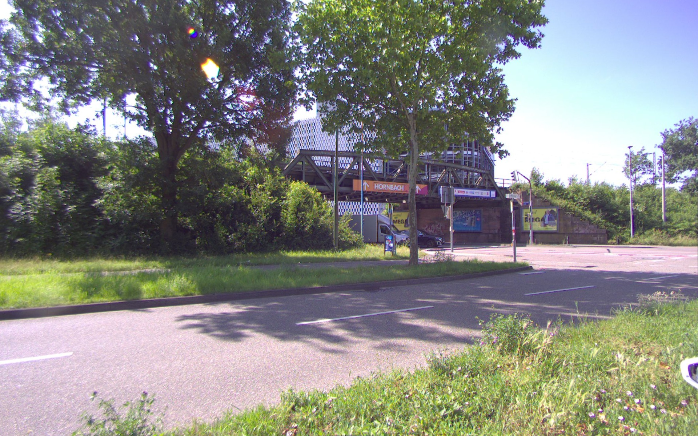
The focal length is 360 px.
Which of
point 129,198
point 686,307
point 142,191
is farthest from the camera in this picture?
point 142,191

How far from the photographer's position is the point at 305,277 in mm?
10463

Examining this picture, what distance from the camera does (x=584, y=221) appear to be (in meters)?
40.0

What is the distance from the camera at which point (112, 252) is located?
1728 cm

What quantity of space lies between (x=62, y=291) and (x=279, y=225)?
48.6 ft

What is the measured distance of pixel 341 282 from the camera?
9943 millimetres

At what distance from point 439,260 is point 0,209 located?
20.6 m

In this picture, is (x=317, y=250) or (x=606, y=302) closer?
(x=606, y=302)

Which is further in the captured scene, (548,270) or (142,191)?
(142,191)

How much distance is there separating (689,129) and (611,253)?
50.0 metres

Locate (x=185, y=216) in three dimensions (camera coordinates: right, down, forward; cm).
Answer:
(-952, -21, 2055)

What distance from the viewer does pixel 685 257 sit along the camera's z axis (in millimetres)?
19561

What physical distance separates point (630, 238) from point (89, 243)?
4711cm

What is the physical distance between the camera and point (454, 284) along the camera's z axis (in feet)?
33.7

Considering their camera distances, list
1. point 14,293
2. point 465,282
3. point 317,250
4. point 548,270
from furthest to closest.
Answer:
point 317,250, point 548,270, point 465,282, point 14,293

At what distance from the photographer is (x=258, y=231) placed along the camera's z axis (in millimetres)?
20716

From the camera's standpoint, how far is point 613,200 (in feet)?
136

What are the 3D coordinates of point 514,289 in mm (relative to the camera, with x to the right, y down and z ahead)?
(4221, 1700, 9266)

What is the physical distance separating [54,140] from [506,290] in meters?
24.1

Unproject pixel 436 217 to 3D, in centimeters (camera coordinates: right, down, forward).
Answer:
(1125, -42, 4732)

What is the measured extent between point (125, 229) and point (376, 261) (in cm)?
1334

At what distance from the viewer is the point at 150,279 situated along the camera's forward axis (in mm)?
8742

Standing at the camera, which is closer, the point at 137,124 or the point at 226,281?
the point at 226,281
